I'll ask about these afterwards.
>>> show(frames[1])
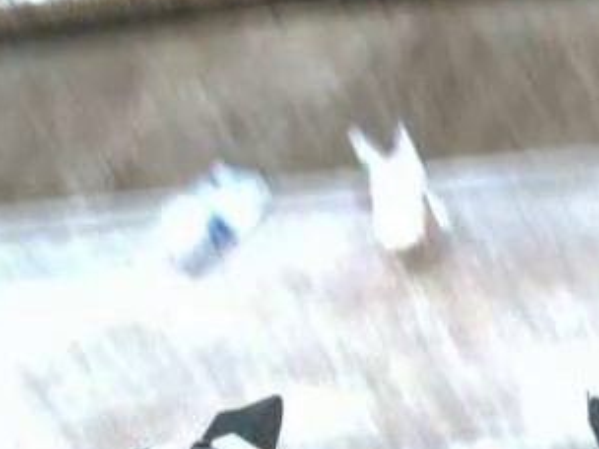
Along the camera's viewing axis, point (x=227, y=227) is 0.640 meters out.
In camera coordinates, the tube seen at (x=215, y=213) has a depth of 0.644 meters.
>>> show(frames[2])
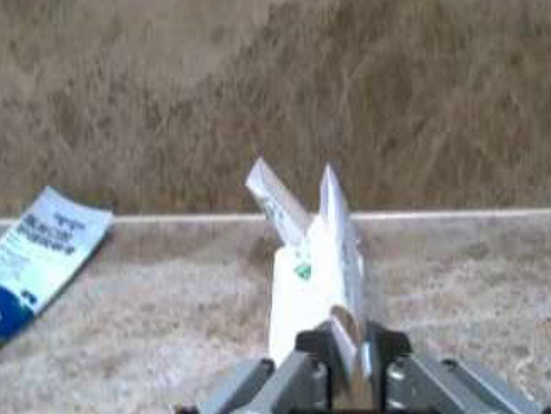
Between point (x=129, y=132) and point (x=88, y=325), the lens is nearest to point (x=88, y=325).
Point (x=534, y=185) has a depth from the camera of 0.346 meters.
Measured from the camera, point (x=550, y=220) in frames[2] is 0.341 meters away.
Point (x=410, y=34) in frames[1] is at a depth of 0.610 meters.
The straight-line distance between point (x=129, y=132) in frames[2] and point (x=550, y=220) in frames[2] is 0.281 meters.
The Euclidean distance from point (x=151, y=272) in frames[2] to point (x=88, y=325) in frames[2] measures 0.046 meters.
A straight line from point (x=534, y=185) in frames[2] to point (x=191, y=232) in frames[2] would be 0.228 meters long.
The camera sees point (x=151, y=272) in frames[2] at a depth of 0.342 meters.
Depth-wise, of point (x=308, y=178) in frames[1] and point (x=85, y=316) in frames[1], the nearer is point (x=85, y=316) in frames[1].
